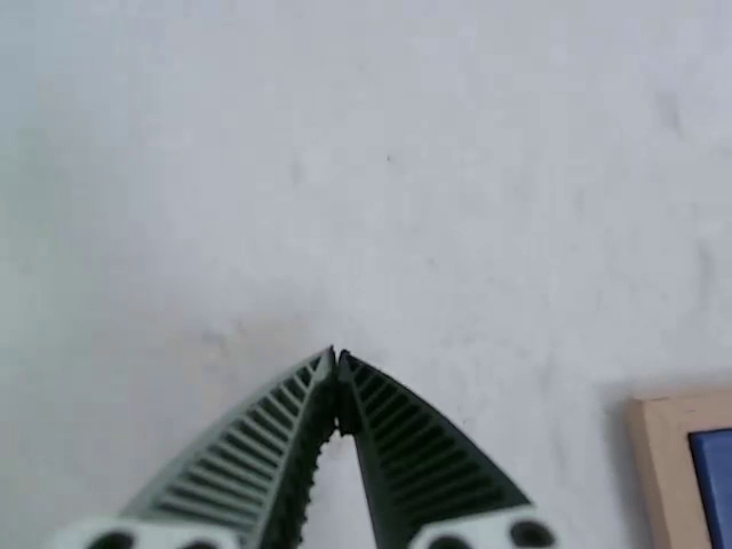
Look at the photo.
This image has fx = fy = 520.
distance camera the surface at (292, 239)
5.5 inches
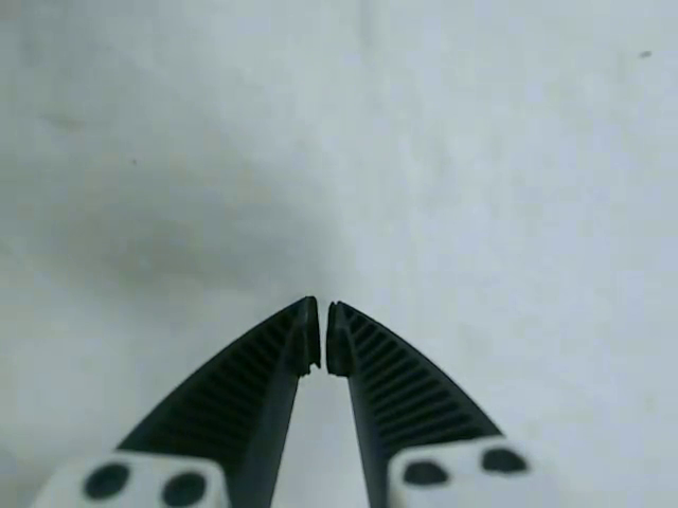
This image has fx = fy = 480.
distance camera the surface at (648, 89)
4.3 inches
